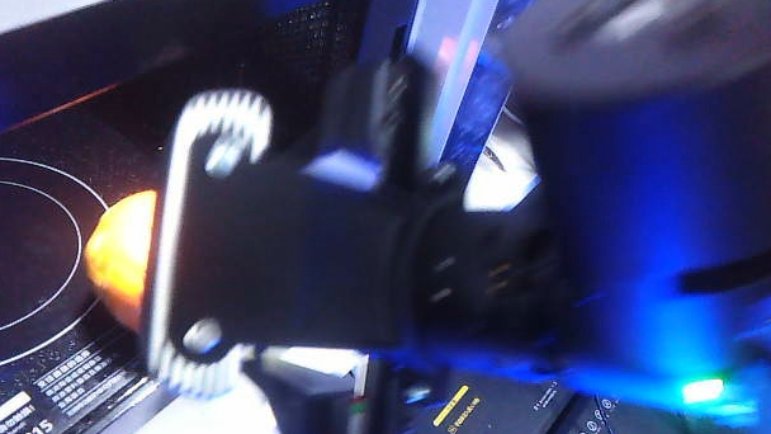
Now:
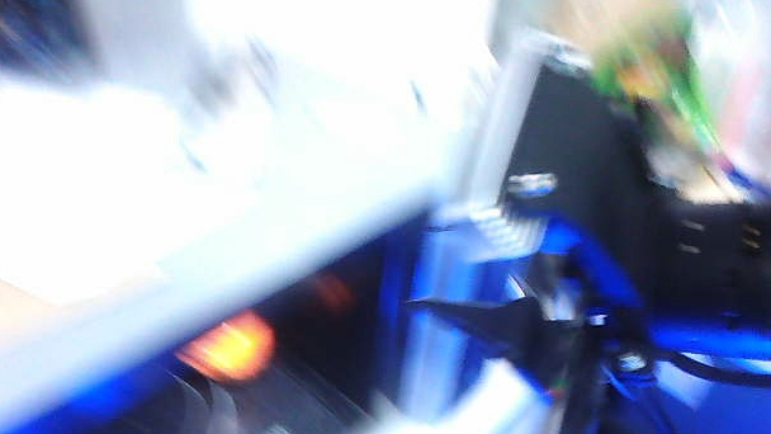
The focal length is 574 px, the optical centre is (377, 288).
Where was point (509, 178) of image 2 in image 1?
moved
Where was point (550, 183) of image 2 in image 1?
moved
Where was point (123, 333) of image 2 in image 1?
out of view
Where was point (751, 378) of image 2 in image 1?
moved
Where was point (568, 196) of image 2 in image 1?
moved
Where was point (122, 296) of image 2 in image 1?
out of view
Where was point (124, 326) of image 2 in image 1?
out of view
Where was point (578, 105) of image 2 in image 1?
moved
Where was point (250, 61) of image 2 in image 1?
out of view
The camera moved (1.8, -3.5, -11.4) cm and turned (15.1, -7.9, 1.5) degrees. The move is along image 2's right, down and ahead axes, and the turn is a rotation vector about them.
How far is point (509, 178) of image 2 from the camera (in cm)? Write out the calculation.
In image 1: it moved, so can't triangulate
Depth by eye ≈ 17.2 cm
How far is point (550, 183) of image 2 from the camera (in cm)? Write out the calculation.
In image 1: it moved, so can't triangulate
Depth by eye ≈ 17.4 cm
